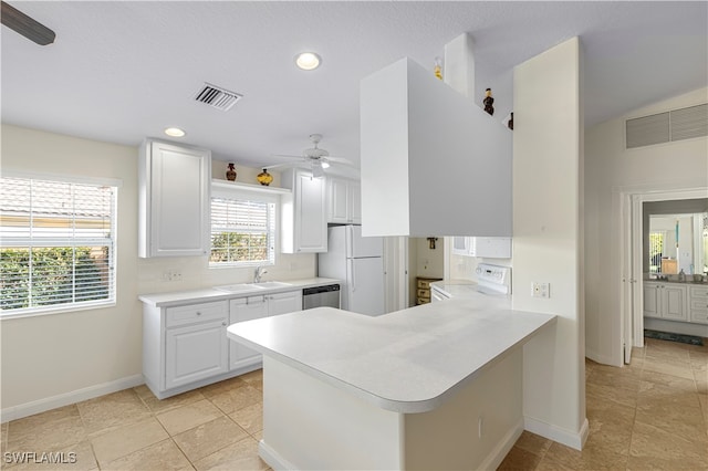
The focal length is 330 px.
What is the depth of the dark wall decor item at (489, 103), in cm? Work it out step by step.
Opposite edges: (488, 87), (488, 114)
Actual span: about 19.4 cm
Span in pixels = 114 - 87 = 27 px
Depth = focal length * actual span / span in pixels = 330 * 19.4 / 27 = 237.1 cm
